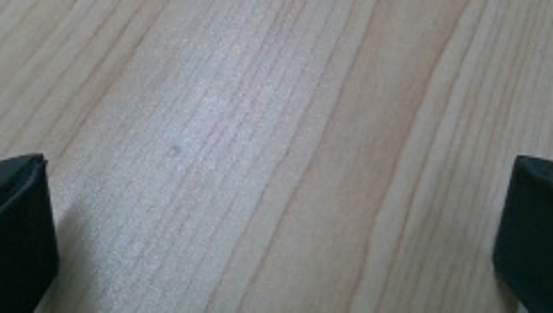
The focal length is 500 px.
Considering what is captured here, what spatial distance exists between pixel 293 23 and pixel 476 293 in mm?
75

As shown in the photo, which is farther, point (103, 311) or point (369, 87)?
point (369, 87)

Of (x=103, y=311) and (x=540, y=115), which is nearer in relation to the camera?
(x=103, y=311)

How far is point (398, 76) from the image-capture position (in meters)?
0.122

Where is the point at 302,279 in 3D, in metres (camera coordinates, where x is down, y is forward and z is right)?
(0.025, 0.098, 0.005)

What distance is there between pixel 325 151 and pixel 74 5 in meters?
0.074

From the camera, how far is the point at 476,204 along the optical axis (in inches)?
4.26

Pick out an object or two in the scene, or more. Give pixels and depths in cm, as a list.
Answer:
- bare wooden table (241, 49): 12.2 cm

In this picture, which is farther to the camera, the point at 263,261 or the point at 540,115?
the point at 540,115

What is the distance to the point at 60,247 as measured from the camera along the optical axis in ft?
0.318

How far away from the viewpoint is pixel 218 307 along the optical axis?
9.4 centimetres

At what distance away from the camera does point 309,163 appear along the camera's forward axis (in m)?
0.109

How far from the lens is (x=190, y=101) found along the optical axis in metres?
0.114

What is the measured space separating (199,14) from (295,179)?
0.165ft

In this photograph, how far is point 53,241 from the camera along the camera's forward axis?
0.094 m

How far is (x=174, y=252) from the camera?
0.322 ft

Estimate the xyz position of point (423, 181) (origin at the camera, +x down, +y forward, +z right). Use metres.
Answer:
(0.006, 0.110, 0.032)

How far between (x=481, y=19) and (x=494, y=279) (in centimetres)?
6.8
